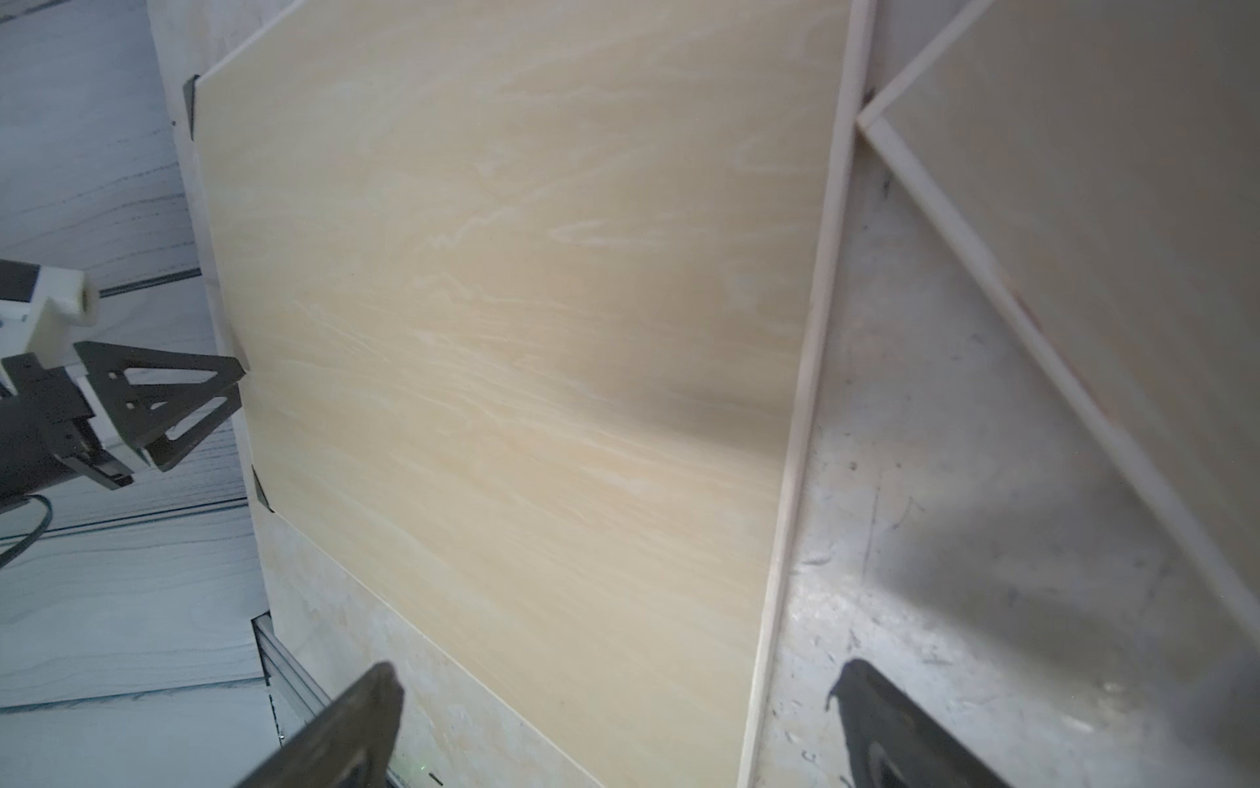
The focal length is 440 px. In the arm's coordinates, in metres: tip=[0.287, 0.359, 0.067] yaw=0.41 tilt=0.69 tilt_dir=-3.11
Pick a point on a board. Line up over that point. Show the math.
Board: pixel (1065, 129)
Going straight down, the gripper lands at: (728, 561)
Offset right in the picture ~ 0.057 m
Offset up in the picture ~ 0.099 m
Picture right, in the arm's axes = (cos(yaw), sin(yaw)) = (cos(0.41), sin(0.41)) = (0.917, 0.399)
Picture up, in the arm's axes = (-sin(yaw), cos(yaw)) = (-0.399, 0.917)
Move = offset right * picture right + offset up * picture up = 0.057 * (0.917, 0.399) + 0.099 * (-0.399, 0.917) = (0.013, 0.114) m
Goal = tip + move = (0.287, 0.359) + (0.013, 0.114) = (0.300, 0.473) m
Length of the move = sqrt(0.013**2 + 0.114**2) = 0.115 m
Lined up to begin with (within 0.02 m)? 0.115 >= 0.02, so no
